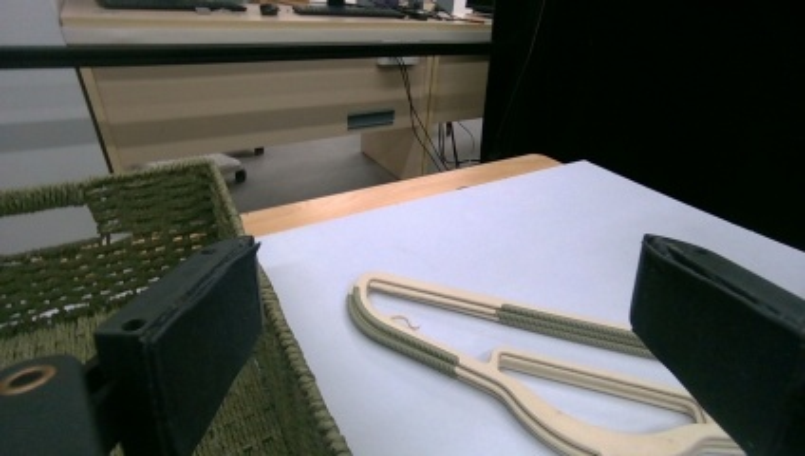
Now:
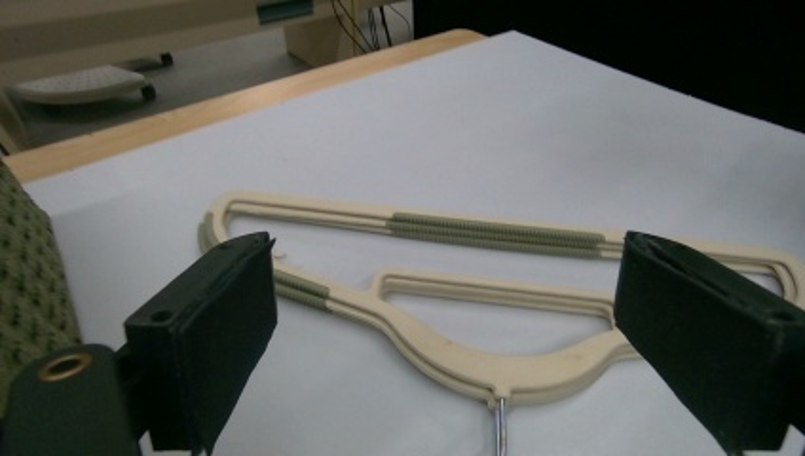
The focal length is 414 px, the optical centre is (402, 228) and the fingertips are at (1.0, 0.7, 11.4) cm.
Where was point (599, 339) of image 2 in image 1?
[686, 429]
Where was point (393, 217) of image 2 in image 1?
[502, 307]
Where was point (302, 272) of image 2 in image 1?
[435, 342]
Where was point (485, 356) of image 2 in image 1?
[591, 427]
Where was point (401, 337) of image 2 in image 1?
[519, 403]
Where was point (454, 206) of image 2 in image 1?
[550, 304]
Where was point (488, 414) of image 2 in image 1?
out of view
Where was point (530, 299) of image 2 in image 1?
[622, 388]
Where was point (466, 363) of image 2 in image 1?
[575, 431]
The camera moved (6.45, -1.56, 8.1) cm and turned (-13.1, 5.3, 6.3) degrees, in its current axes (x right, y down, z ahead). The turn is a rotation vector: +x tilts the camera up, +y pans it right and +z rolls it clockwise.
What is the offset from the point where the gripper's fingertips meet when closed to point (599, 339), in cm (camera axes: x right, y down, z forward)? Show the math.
Same point in image 1: (686, 429)
Lens distortion: small
With the camera's turn undone = (686, 429) rotated by (13.1, -5.3, -6.3) degrees = (629, 289)
Parallax in y = 289 - 339 = -50 px
Pixels from centre = 289 - 228 = 61 px
Depth = (focal length × move down - pixels from centre × move ahead) / parallax = (414 × (-1.56) - 61 × 8.1) / (-50) = (-645.84 - 494.1) / (-50) = -1139.94 / (-50) = 22.8 cm
Right of the camera = (x - centre x) × depth / focal length = (599 - 402) × 22.8 / 414 = 10.8 cm
Down from the camera = (y - centre y) × depth / focal length = (339 - 228) × 22.8 / 414 = 6.1 cm
From the fingertips = (right, down, depth) - fingertips = (10.8, 6.1, 22.8) - (1.0, 0.7, 11.4) = (9.8, 5.4, 11.4) cm
Between the fingers? no
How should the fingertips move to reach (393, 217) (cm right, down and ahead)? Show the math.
Same point in image 1: (502, 307)
Lens distortion: small
With the camera's turn undone = (502, 307) rotated by (13.1, -5.3, -6.3) degrees = (464, 202)
Parallax in x = 464 - 393 = 71 px
Pixels from centre = 464 - 402 = 62 px
Depth = (focal length × move right - pixels from centre × move ahead) / parallax = (414 × 6.45 - 62 × 8.1) / 71 = (2670.3 - 502.2) / 71 = 2168.1 / 71 = 30.5 cm
Right of the camera = (x - centre x) × depth / focal length = (393 - 402) × 30.5 / 414 = -0.7 cm
Down from the camera = (y - centre y) × depth / focal length = (217 - 228) × 30.5 / 414 = -0.8 cm
From the fingertips = (right, down, depth) - fingertips = (-0.7, -0.8, 30.5) - (1.0, 0.7, 11.4) = (-1.7, -1.5, 19.1) cm
Between the fingers? no
